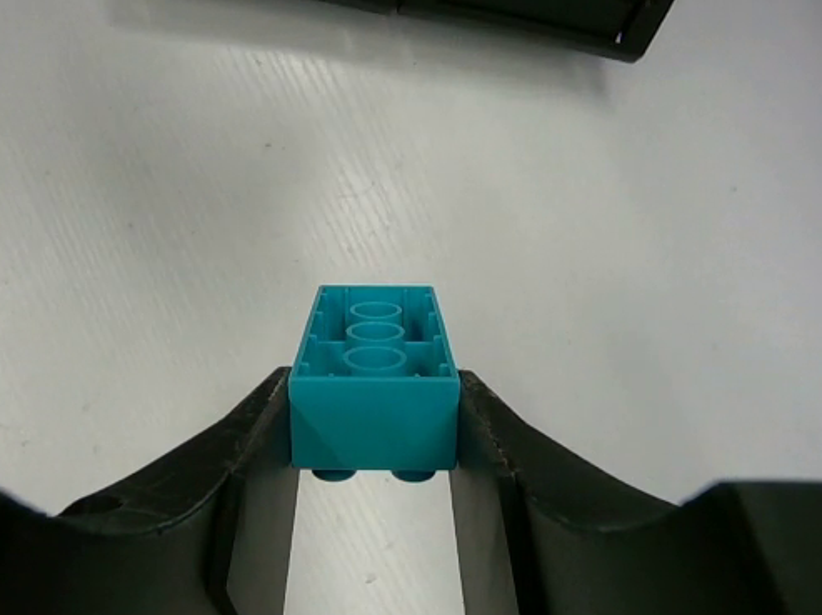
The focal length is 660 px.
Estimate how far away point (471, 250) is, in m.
0.31
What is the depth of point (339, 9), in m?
0.31
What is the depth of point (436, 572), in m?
0.29
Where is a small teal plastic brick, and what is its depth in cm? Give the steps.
Location: (372, 377)
Endpoints: (290, 379), (457, 379)
Size in the image = 457 - 290 = 167 px
True size ≈ 3.1 cm
Distance from the camera = focal length * true size / size in the image = 660 * 3.1 / 167 = 12.3 cm
